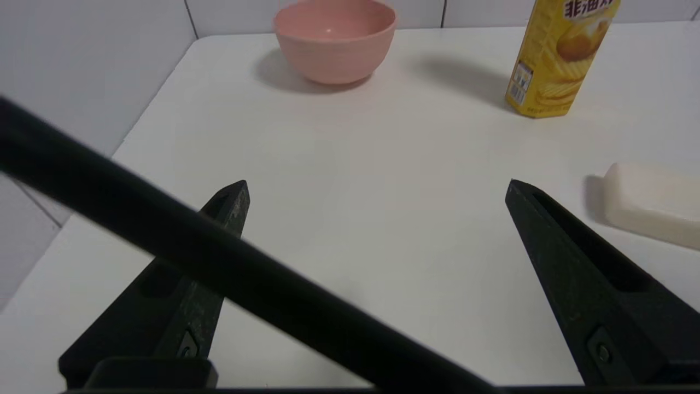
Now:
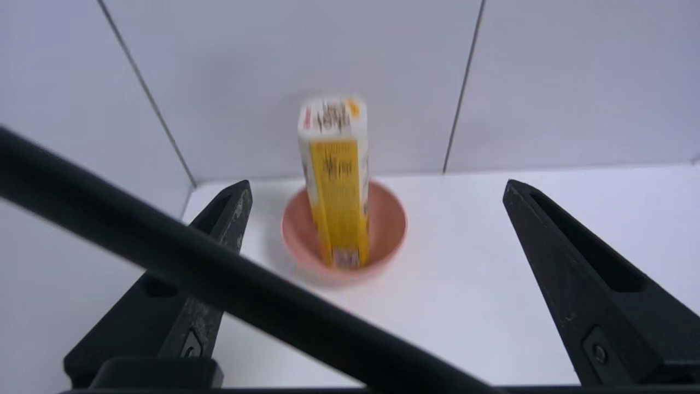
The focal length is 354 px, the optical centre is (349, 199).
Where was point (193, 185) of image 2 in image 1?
[196, 37]
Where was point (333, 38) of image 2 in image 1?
out of view
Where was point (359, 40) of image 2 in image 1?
out of view
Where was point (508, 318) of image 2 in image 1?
[506, 107]
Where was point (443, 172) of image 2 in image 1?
[443, 24]
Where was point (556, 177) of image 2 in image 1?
hidden
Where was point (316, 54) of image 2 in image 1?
out of view
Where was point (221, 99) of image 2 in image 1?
out of view
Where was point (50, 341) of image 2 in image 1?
[43, 36]
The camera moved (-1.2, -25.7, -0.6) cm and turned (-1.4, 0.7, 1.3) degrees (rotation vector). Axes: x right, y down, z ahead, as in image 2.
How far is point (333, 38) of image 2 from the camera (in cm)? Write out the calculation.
In image 1: out of view, so can't triangulate
Estimated depth ~ 40.7 cm
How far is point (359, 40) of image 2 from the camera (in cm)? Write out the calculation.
In image 1: out of view, so can't triangulate
Estimated depth ~ 41.0 cm
